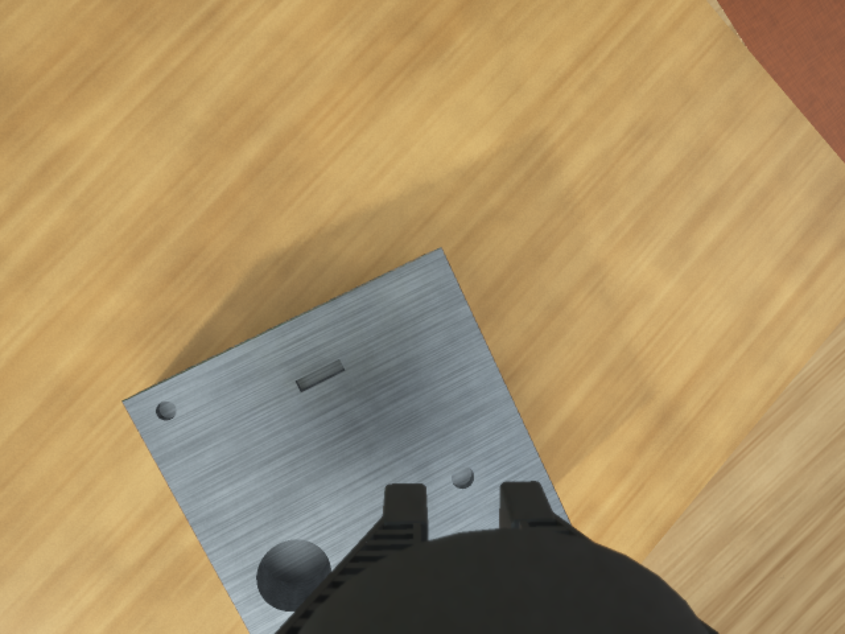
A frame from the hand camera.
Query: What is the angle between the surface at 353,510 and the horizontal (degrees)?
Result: 0
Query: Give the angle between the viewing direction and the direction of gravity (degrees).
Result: 10
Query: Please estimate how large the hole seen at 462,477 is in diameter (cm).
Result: 1
